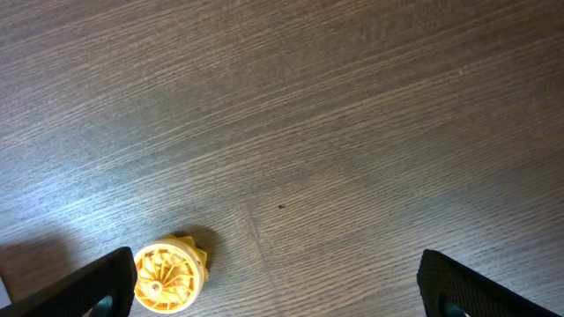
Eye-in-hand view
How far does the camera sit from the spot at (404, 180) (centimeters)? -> 21.3 cm or so.
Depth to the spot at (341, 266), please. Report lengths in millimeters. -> Roughly 216 mm from the viewpoint.
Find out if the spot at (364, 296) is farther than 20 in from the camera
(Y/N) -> N
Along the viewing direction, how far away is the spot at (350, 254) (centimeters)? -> The spot at (350, 254) sits about 21.6 cm away.
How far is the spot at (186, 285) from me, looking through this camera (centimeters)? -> About 19.7 cm.
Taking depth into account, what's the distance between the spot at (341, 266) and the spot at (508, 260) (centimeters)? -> Looks like 12.4 cm.
